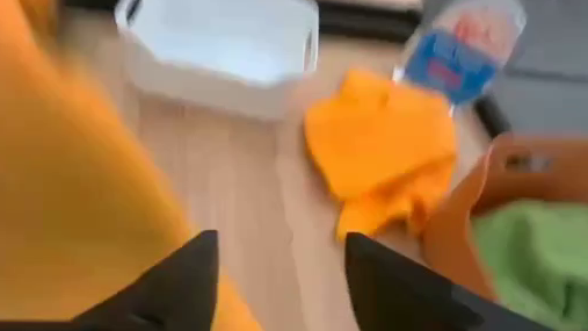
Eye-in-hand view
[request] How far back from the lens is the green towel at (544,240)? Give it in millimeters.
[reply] 298
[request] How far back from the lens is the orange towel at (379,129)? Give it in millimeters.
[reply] 366
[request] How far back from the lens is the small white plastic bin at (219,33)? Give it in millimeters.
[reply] 453
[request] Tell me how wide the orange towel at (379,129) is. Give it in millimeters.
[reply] 155
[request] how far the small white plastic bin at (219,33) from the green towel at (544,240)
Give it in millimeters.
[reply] 384
